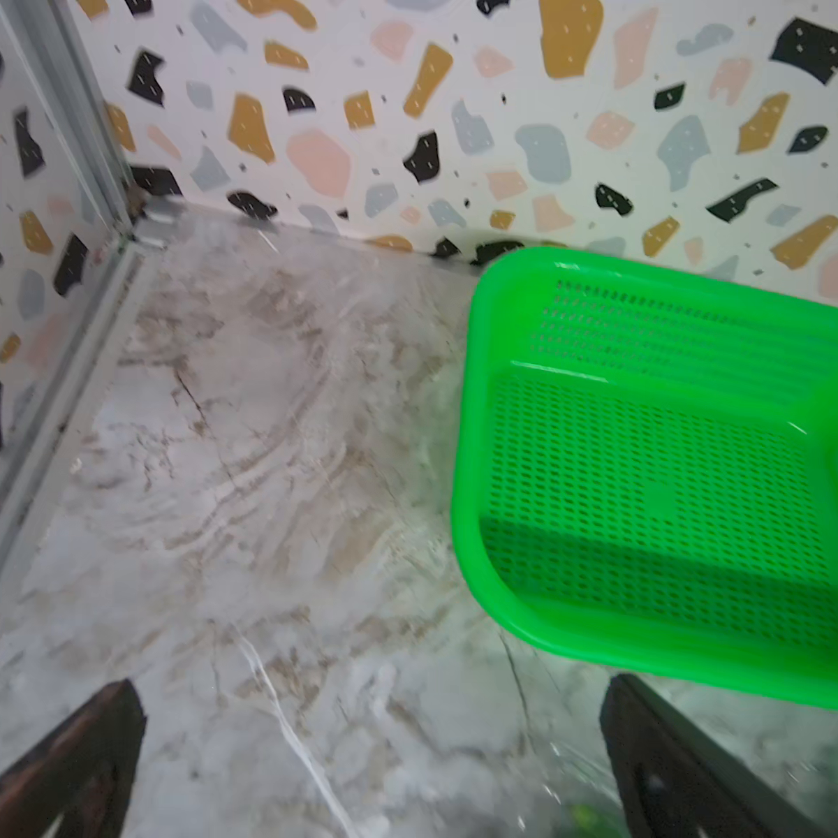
(1) Along the gripper's pointing direction, would the green basket seen at 742,508 lie beyond a 40 cm advance? Return JSON.
Solution: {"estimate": false}
(2) Sideways, where's the green basket seen at 742,508 compared to the fingertips? Use centimetres. Return JSON. Positive means left.
Solution: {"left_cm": -30.3}
